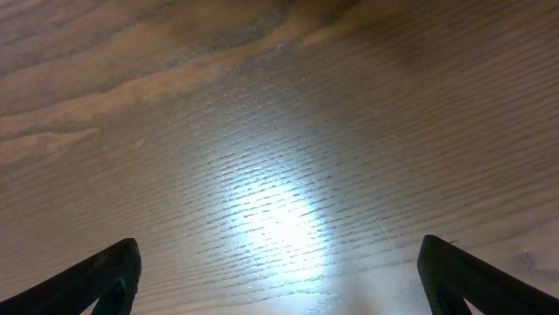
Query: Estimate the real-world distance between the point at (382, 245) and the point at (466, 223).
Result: 0.057 m.
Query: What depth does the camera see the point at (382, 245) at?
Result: 0.199 m.
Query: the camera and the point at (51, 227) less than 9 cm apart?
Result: Nope.
